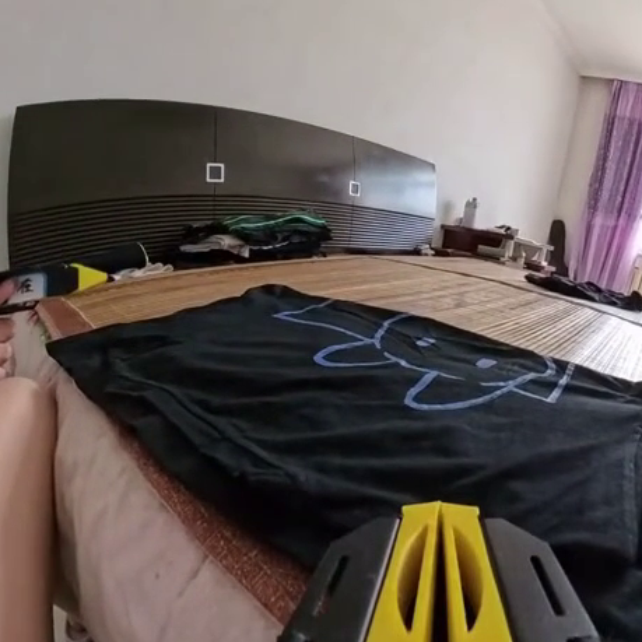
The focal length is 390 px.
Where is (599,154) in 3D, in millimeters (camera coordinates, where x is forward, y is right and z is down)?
(4101, 3164, -2391)

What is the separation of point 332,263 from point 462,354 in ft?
3.476

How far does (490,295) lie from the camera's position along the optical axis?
44.66 inches

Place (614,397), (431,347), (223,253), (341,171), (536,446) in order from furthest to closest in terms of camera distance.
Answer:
(341,171) → (223,253) → (431,347) → (614,397) → (536,446)

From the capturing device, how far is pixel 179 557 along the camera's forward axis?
0.752ft

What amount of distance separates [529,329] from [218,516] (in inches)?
29.69

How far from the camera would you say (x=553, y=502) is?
22.0 cm

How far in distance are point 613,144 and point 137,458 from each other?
5679 millimetres

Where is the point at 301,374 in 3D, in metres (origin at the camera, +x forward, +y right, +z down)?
(0.442, -0.022, 0.057)

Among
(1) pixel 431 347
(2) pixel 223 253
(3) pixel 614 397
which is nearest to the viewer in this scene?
(3) pixel 614 397

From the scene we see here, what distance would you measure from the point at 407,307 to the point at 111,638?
31.26 inches

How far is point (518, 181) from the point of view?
13.210 feet

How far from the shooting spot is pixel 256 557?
211mm

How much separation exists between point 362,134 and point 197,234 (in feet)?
4.678

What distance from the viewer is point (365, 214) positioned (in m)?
2.638

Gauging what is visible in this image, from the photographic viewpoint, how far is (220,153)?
6.342 ft

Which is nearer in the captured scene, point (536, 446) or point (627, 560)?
point (627, 560)

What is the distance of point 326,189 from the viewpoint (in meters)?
2.399

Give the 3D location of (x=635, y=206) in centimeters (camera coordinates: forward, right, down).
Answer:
(380.3, 352.3, -171.8)

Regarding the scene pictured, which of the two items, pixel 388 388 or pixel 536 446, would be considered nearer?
pixel 536 446

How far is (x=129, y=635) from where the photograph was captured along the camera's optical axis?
0.214 meters

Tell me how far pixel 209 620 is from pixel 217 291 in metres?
0.840
